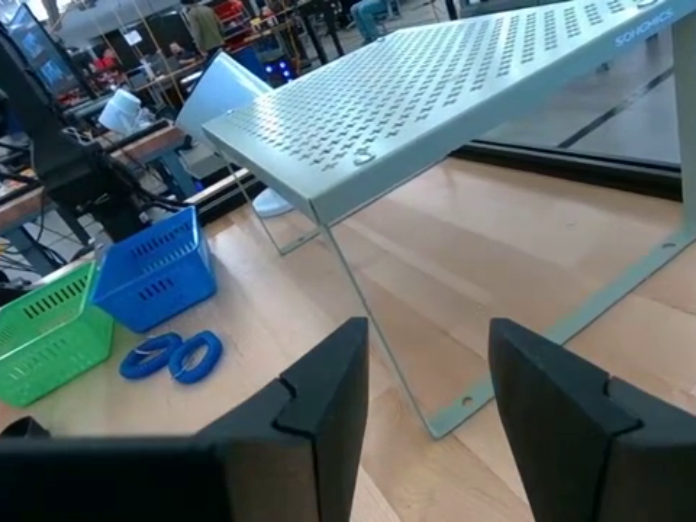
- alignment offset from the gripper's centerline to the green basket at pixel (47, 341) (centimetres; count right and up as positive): (-31.9, -16.1)
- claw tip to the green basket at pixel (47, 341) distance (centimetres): 44.6
